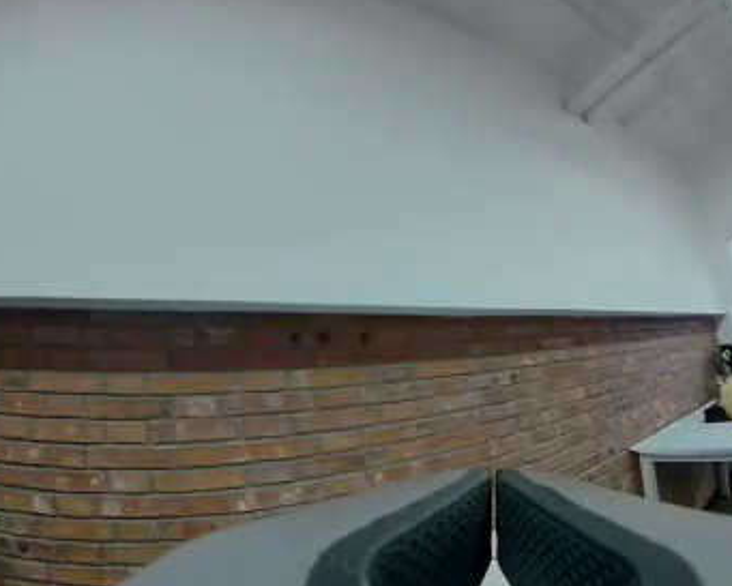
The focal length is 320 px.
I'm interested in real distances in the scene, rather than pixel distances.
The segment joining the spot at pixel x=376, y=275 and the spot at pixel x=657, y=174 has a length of 2633 millimetres.
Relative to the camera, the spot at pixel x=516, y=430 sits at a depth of 977 millimetres.
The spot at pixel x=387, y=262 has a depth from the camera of 918 millimetres.
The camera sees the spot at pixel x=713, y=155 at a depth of 1787 millimetres.
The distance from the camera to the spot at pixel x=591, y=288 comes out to 1138 millimetres.
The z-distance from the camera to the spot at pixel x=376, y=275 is 896 millimetres.
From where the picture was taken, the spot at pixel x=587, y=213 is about 1302 millimetres away.
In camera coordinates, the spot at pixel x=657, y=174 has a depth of 1843 millimetres.
